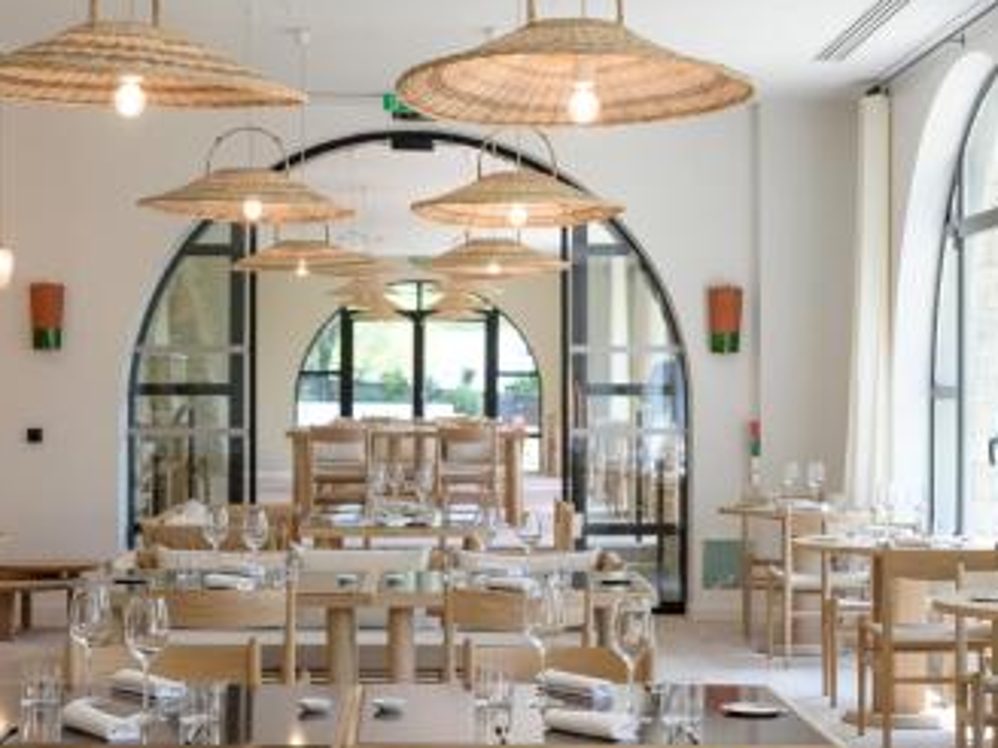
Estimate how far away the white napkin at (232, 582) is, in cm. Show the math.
Edge pixels: (202, 580), (256, 582)
True size ~ 20.2 cm
Apparent size = sqrt((256 - 202)**2 + (582 - 580)**2) = 54 px
Focal length ~ 1770 px
Depth = focal length * true size / apparent size = 1770 * 20.2 / 54 = 662.1 cm
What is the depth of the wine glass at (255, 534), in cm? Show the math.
Edge pixels: (255, 504), (255, 557)
True size ~ 23.6 cm
Apparent size = 557 - 504 = 53 px
Depth = focal length * true size / apparent size = 1770 * 23.6 / 53 = 788.2 cm
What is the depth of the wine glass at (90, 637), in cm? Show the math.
Edge pixels: (91, 577), (86, 683)
True size ~ 24.9 cm
Apparent size = sqrt((91 - 86)**2 + (683 - 577)**2) = 106 px
Depth = focal length * true size / apparent size = 1770 * 24.9 / 106 = 415.8 cm
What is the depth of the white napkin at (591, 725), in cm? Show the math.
Edge pixels: (544, 723), (638, 727)
True size ~ 20.3 cm
Apparent size = sqrt((638 - 544)**2 + (727 - 723)**2) = 94 px
Depth = focal length * true size / apparent size = 1770 * 20.3 / 94 = 382.2 cm
